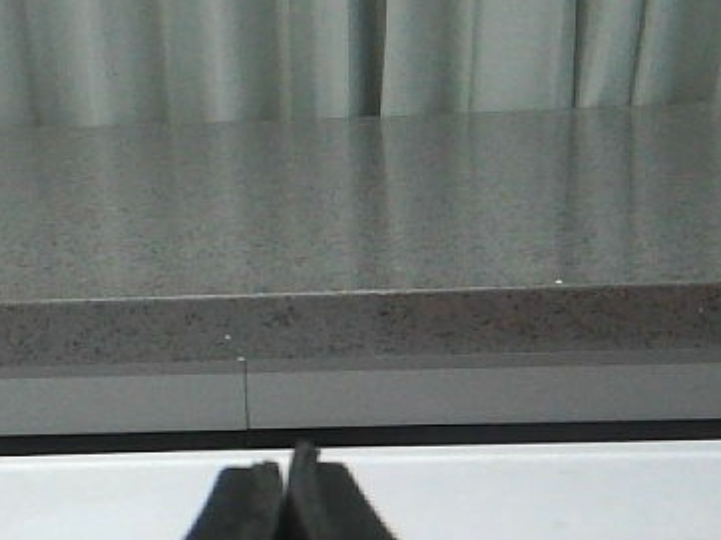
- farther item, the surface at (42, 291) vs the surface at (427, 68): surface at (427, 68)
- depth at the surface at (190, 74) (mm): 1128
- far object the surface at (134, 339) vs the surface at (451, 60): surface at (451, 60)
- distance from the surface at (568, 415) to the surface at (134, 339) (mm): 253
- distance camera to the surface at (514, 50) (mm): 1119
